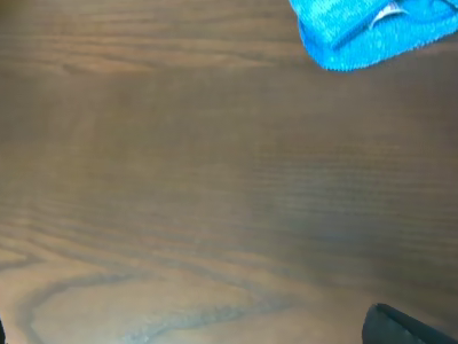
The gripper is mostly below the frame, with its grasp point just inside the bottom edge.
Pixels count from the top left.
TCP approach offset of the blue cloth located at (358, 29) (meters) ... 0.21
horizontal and vertical fingertip correction for the blue cloth located at (358, 29) (meters; use signs: + is right and up) ... [+0.13, +0.07]
